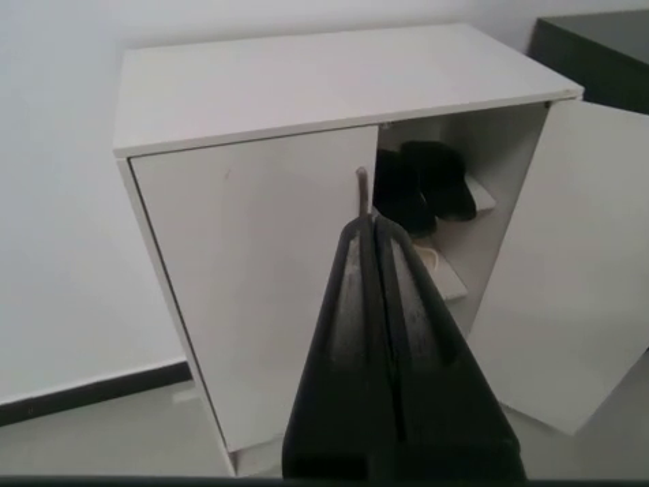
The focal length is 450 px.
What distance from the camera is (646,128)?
42.9cm

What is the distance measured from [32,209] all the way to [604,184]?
72.3cm

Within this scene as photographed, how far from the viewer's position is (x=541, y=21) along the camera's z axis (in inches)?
25.54

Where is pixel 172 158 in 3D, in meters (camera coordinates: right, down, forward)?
(-0.121, -0.067, 0.362)

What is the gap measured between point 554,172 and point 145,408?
0.852 metres

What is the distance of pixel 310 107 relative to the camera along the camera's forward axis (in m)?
0.396

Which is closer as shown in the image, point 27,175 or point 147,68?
point 147,68

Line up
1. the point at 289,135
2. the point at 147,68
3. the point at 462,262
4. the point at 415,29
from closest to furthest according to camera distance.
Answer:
1. the point at 289,135
2. the point at 147,68
3. the point at 415,29
4. the point at 462,262

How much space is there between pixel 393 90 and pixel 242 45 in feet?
0.695

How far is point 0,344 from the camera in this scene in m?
0.771

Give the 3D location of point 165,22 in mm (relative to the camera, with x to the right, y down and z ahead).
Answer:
(-184, -256, 530)

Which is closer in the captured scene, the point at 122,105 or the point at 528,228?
the point at 122,105

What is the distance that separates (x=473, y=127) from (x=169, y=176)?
442 mm

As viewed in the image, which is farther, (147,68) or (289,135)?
(147,68)

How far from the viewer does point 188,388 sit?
0.943m

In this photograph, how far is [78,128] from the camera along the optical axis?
0.575 meters

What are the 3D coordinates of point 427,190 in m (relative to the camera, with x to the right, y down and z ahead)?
(0.141, -0.073, 0.613)

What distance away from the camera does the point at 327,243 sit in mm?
478

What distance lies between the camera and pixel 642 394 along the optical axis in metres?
0.951

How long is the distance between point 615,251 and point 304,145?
392 mm

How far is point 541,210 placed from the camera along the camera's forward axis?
0.533m

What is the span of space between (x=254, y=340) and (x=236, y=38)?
370 mm

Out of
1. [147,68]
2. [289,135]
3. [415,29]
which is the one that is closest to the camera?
[289,135]
